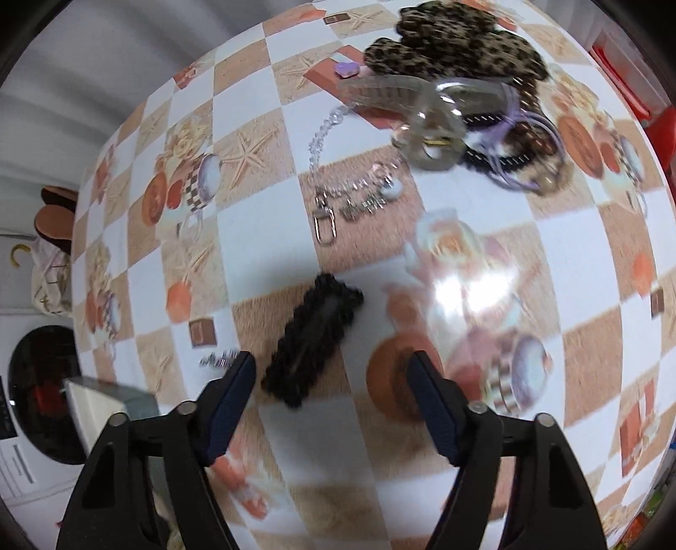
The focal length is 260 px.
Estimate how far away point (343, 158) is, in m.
0.143
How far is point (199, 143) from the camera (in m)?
0.179
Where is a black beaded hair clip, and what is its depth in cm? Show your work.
Position in the image: (320, 321)
Edge pixels: (286, 325), (332, 353)
Apparent size = sqrt((332 - 286)^2 + (353 - 325)^2) = 54 px
Real size ≈ 2.9 cm
Depth = focal length * real size / apparent size = 260 * 2.9 / 54 = 14.0 cm
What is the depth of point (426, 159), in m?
0.126
